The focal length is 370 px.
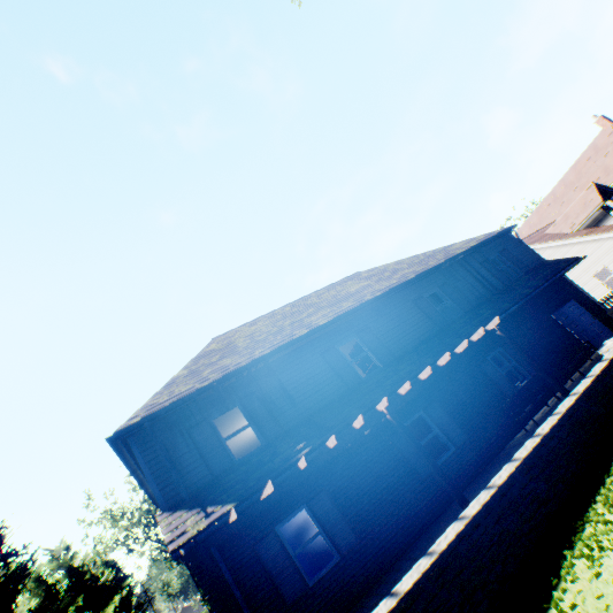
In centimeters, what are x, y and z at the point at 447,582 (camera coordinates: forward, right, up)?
(495, 199, -390)

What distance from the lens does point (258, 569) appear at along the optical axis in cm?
867

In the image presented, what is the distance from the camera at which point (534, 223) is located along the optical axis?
39.1 m

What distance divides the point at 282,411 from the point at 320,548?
726 cm

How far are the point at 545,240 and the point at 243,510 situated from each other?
88.6 feet

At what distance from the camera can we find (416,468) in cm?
1098

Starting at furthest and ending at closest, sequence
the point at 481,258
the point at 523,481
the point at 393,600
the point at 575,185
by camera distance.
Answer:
the point at 575,185, the point at 481,258, the point at 523,481, the point at 393,600

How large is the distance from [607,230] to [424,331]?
56.3 ft

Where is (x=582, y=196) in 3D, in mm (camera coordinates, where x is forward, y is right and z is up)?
(25483, 18822, 7420)

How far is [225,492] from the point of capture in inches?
352

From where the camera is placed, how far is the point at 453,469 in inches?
441

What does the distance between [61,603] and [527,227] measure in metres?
48.2

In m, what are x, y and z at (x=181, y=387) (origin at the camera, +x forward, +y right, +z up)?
(11.82, -4.07, -2.65)

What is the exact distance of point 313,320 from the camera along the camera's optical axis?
14.5 meters

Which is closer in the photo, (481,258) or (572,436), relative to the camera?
(572,436)

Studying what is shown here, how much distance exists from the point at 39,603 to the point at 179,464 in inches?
582

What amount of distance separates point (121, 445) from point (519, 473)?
9.76 metres

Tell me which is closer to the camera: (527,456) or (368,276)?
(527,456)

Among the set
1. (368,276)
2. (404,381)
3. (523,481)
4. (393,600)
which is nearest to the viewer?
(393,600)

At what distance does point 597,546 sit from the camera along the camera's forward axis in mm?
4550

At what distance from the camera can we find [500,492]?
19.3ft

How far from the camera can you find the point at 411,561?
27.9 feet

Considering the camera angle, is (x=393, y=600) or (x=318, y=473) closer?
(x=393, y=600)
